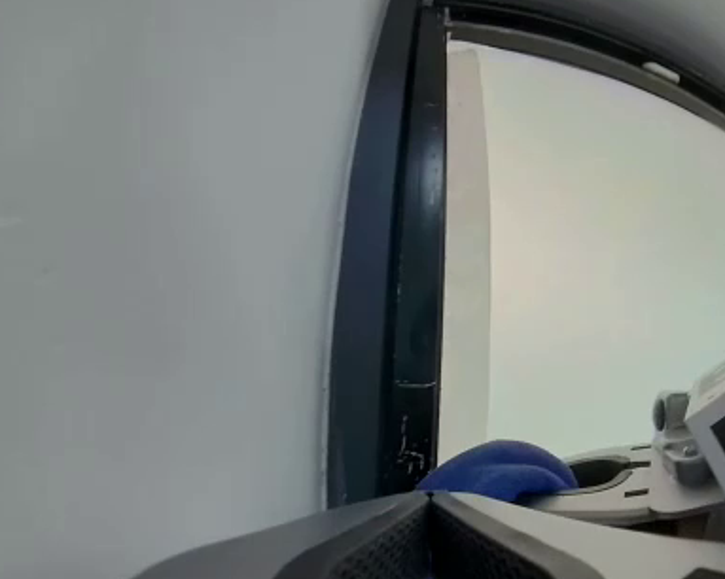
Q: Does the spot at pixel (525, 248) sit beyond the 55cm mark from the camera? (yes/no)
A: no
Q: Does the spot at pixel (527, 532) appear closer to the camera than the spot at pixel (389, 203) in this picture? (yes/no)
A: yes
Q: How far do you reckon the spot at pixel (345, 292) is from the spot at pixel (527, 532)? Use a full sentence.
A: Measured point to point, the spot at pixel (345, 292) and the spot at pixel (527, 532) are 17.8cm apart.
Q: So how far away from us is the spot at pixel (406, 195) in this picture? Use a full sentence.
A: The camera sees the spot at pixel (406, 195) at a depth of 25.7cm.
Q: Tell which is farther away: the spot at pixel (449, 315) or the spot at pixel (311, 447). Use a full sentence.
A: For the spot at pixel (449, 315) versus the spot at pixel (311, 447), the deeper object is the spot at pixel (449, 315).
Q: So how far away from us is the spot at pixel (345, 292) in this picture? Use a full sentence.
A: The z-distance from the camera to the spot at pixel (345, 292) is 20.8cm.
